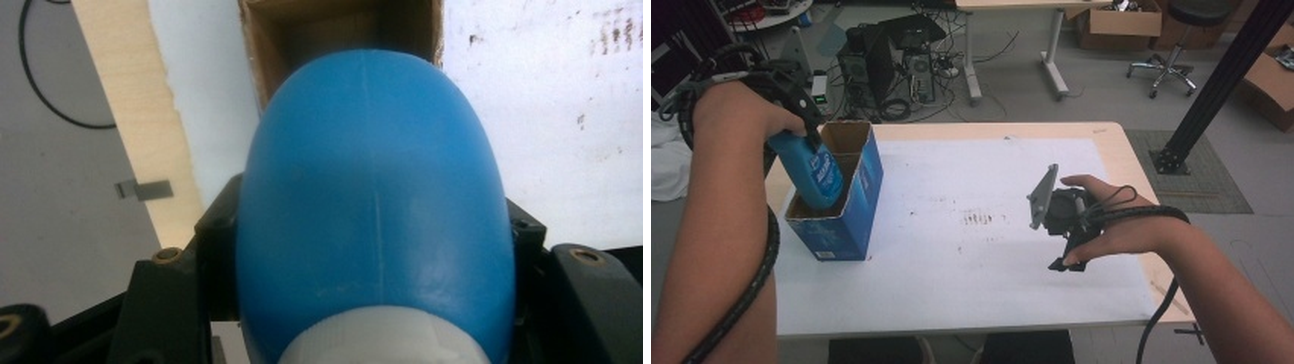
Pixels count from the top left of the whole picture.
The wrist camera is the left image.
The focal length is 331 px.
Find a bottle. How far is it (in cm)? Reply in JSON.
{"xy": [372, 205], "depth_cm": 6.6}
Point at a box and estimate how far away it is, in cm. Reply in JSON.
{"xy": [334, 30], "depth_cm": 31.1}
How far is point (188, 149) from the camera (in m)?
0.37
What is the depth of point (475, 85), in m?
0.33
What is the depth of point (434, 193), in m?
0.07
